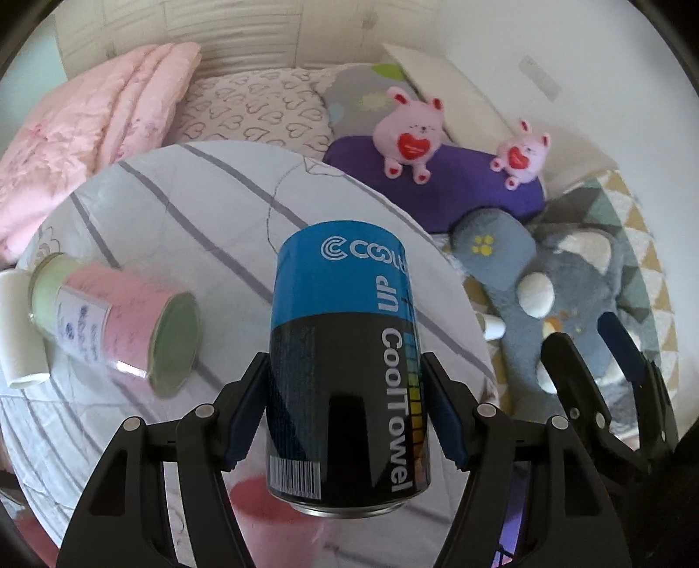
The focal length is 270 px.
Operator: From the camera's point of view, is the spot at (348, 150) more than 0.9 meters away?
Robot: no
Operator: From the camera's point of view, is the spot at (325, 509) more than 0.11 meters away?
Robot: no
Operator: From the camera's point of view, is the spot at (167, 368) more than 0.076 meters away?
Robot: yes
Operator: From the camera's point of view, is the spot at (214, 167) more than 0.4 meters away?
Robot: no
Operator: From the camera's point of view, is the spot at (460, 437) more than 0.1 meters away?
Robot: no
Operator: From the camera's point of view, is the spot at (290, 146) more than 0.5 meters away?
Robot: yes
